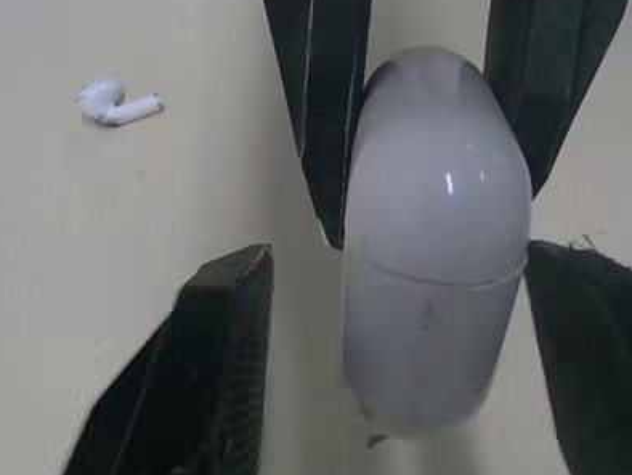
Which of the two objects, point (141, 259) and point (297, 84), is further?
point (141, 259)

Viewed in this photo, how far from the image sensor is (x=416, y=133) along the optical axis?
0.249 ft

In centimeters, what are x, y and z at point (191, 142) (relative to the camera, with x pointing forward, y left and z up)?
(21.2, 4.1, 3.2)

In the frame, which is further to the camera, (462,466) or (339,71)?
(462,466)

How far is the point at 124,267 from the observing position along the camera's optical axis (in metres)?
0.19

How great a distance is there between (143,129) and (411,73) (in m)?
0.14

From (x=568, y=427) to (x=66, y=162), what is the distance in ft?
0.61

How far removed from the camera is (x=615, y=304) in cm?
7.2

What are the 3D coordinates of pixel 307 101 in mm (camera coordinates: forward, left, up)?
(84, 1, 18)

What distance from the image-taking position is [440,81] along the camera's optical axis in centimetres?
9.2

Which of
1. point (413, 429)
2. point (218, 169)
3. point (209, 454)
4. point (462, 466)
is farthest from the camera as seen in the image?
point (218, 169)

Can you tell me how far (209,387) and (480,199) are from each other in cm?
3.5

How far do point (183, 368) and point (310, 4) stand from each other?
0.157 ft

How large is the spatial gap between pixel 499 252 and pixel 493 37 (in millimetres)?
43

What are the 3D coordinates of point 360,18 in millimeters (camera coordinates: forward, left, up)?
(83, -6, 29)

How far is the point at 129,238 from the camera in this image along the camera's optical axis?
0.642ft

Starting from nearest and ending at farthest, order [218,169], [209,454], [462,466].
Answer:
[209,454]
[462,466]
[218,169]

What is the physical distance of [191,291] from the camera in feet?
0.27

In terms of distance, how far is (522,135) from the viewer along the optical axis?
83 mm

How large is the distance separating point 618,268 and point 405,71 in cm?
4.3

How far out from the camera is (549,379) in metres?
0.09

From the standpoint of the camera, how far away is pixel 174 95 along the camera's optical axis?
22.5cm

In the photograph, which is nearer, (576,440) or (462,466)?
(576,440)
